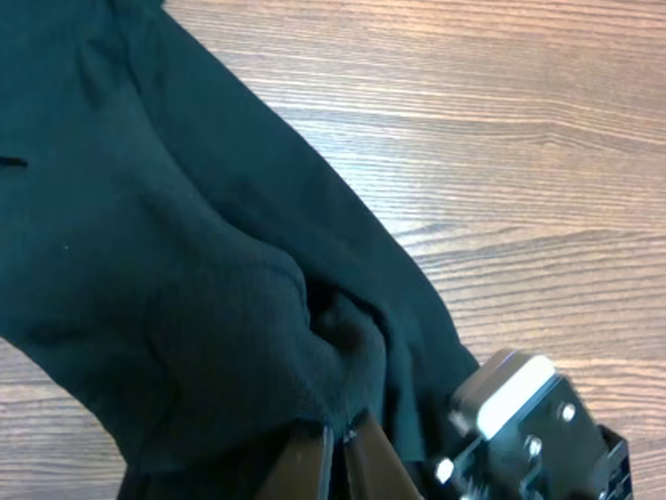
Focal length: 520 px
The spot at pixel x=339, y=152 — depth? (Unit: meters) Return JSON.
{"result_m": 0.432}
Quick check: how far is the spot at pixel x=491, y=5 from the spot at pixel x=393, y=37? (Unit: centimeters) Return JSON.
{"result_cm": 11.1}
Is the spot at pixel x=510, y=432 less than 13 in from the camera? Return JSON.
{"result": true}
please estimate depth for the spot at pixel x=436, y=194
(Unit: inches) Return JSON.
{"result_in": 17.7}
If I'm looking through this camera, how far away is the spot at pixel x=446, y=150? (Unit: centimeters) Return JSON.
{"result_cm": 45.8}
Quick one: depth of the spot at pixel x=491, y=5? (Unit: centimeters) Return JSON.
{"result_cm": 48.9}
